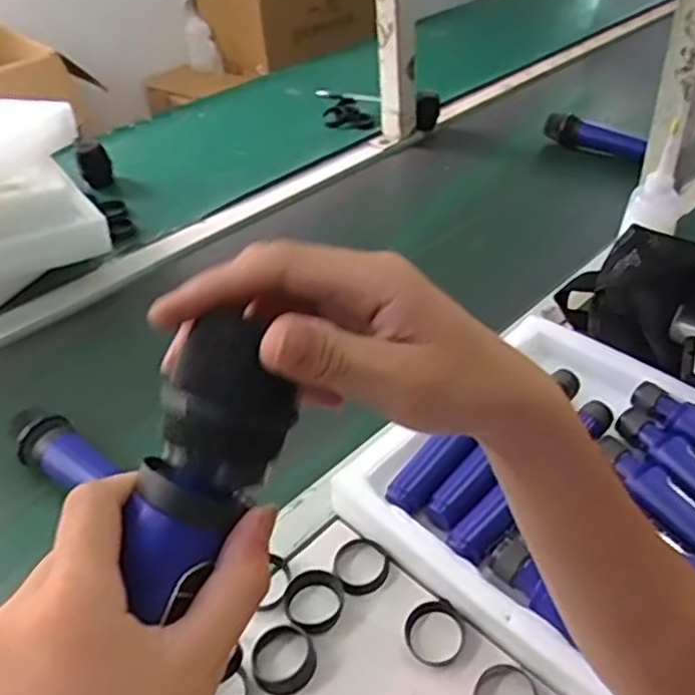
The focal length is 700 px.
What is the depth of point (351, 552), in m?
0.546
